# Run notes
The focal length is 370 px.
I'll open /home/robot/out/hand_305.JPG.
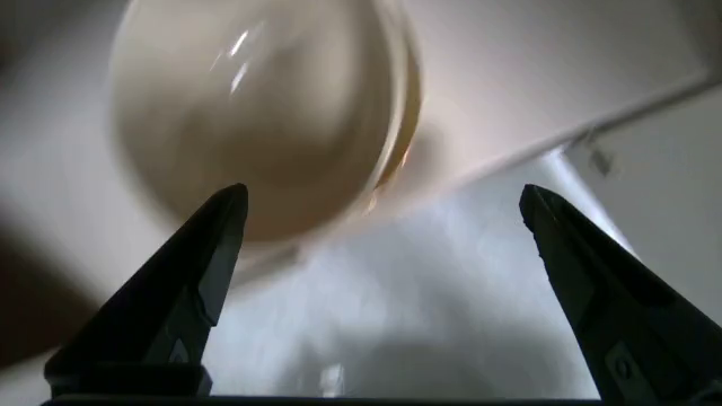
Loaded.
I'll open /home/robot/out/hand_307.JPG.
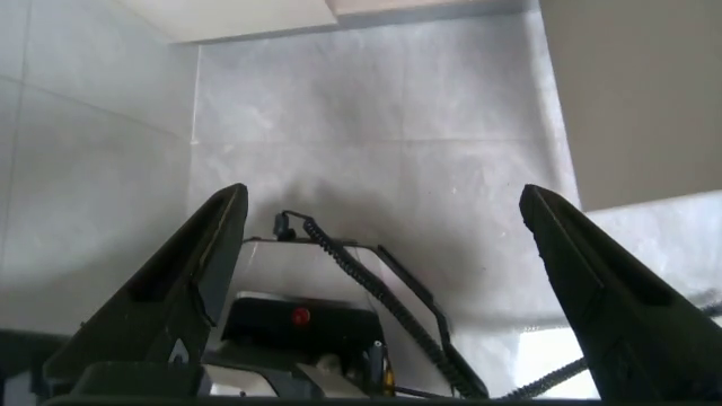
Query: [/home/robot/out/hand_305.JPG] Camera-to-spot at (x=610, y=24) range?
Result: 201 millimetres
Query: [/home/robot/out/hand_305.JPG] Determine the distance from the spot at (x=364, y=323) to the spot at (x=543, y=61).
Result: 571 millimetres
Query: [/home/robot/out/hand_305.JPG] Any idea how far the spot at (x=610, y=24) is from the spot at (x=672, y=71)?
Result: 41 millimetres
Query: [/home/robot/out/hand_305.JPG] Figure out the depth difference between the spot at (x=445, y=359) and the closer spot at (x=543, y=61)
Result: 437 millimetres
